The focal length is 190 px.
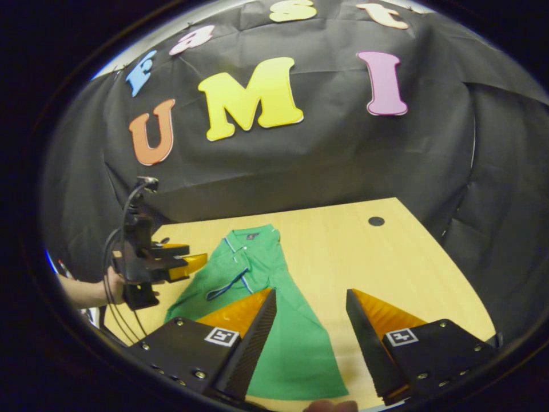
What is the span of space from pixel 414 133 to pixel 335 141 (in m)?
0.299

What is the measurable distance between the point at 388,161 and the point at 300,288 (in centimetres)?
54.4

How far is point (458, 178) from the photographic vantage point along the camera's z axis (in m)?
0.473

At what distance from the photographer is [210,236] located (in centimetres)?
65.8

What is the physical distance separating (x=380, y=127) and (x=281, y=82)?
368 mm

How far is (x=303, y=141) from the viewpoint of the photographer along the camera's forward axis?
0.559 meters

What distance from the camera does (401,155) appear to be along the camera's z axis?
0.510 metres

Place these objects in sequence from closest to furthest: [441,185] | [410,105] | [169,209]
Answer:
[410,105] → [441,185] → [169,209]

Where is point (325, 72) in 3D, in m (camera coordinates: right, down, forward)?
(0.130, -0.491, 0.425)

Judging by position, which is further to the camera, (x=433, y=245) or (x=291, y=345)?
(x=433, y=245)

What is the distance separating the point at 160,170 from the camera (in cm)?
69.1

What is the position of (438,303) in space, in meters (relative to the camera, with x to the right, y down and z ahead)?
(0.318, 0.231, 0.204)

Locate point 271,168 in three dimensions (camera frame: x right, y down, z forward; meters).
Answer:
(-0.012, -0.147, 0.628)

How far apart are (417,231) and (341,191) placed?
320 mm

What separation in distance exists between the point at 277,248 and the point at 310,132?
0.421m

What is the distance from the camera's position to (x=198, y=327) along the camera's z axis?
0.072m

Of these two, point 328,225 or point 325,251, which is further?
point 328,225

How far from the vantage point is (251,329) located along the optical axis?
82 mm

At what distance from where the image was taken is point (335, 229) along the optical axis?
54.1 cm

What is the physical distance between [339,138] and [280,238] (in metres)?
0.412

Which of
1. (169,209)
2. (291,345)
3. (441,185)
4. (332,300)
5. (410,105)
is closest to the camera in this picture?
(291,345)

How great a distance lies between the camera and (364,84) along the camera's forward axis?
1.345 ft

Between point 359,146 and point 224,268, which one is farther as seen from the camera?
point 359,146
